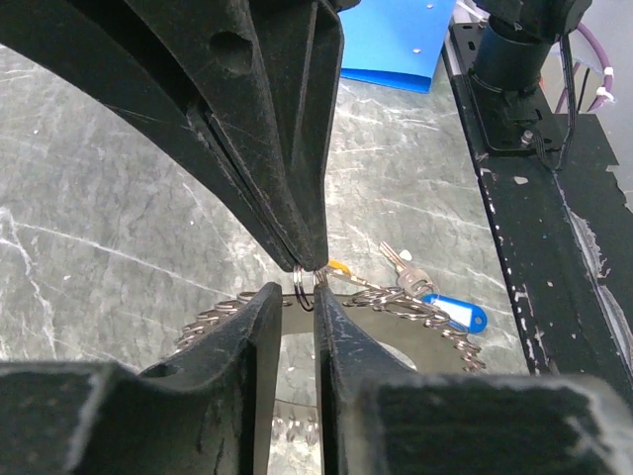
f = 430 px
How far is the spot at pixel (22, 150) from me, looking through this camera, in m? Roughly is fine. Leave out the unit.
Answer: 0.42
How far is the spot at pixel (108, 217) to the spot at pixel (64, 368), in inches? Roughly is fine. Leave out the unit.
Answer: 15
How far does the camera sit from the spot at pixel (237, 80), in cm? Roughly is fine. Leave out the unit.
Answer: 9
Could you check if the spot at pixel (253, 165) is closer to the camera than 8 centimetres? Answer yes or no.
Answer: No
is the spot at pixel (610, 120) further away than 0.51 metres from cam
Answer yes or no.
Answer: No
